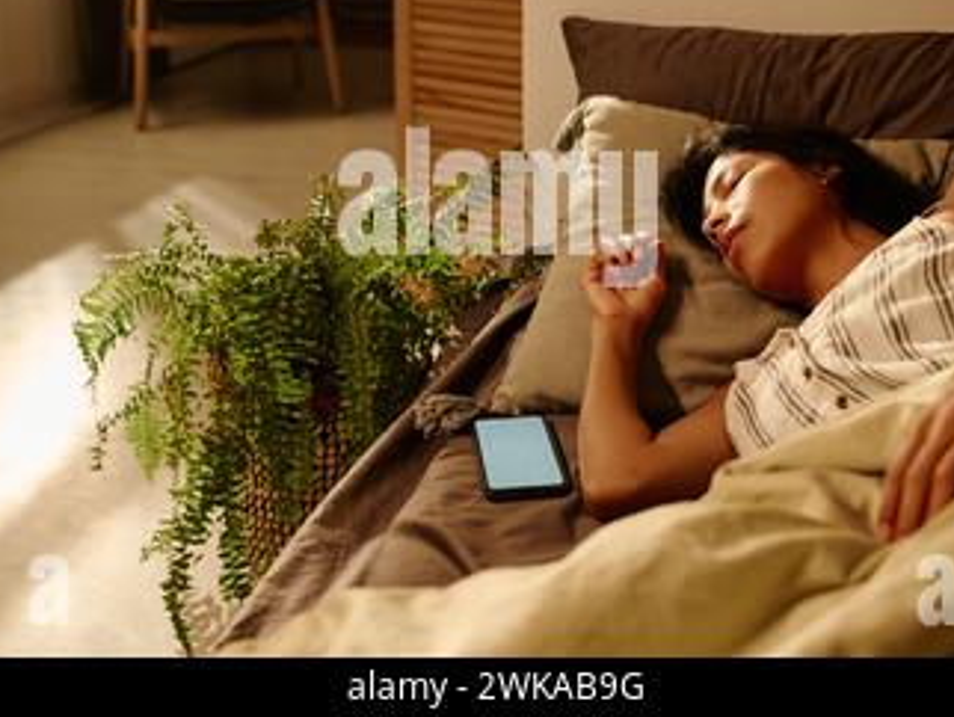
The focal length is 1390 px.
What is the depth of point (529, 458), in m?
1.43
